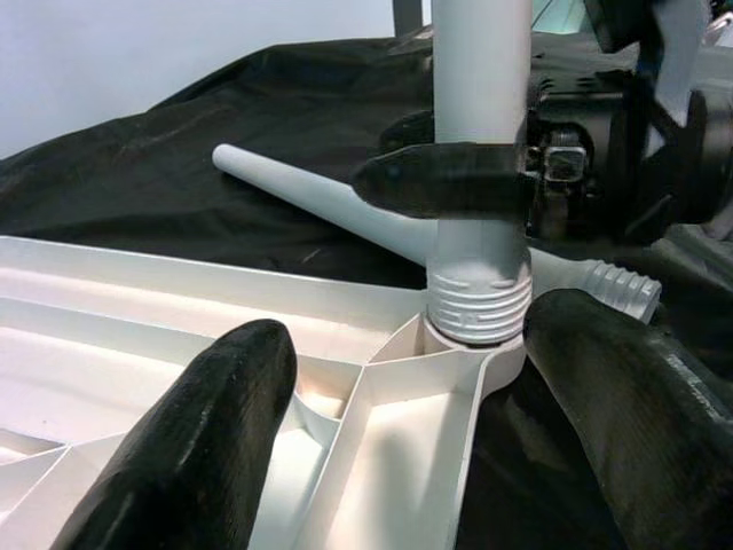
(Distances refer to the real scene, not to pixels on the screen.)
- est. distance point 171,71 to point 95,39: 8.3 cm
- more remote of point 171,71 and point 691,93: point 171,71
- point 253,105 depth estimate: 51.9 cm
